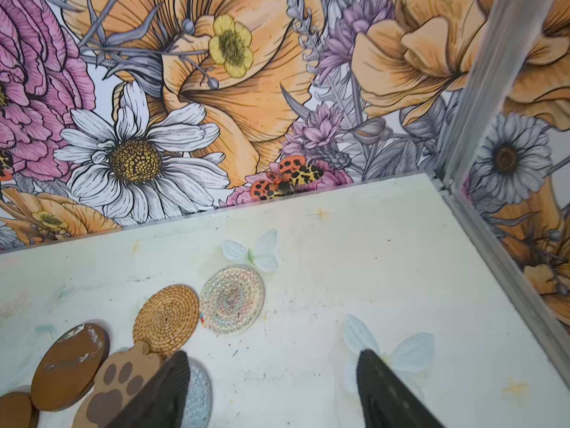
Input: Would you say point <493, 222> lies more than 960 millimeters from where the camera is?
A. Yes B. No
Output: B. No
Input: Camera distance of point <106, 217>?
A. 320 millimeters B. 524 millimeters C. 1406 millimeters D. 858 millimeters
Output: B. 524 millimeters
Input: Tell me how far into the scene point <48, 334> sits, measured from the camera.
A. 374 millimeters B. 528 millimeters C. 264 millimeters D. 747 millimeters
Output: A. 374 millimeters
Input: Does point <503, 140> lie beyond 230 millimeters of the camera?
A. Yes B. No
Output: A. Yes
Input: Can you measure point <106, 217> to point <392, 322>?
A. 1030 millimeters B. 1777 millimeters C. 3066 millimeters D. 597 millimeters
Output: D. 597 millimeters
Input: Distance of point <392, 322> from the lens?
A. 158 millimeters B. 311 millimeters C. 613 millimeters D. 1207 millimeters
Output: B. 311 millimeters
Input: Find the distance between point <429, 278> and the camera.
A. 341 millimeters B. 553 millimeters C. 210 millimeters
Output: A. 341 millimeters
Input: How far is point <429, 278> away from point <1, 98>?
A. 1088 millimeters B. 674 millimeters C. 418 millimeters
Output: B. 674 millimeters
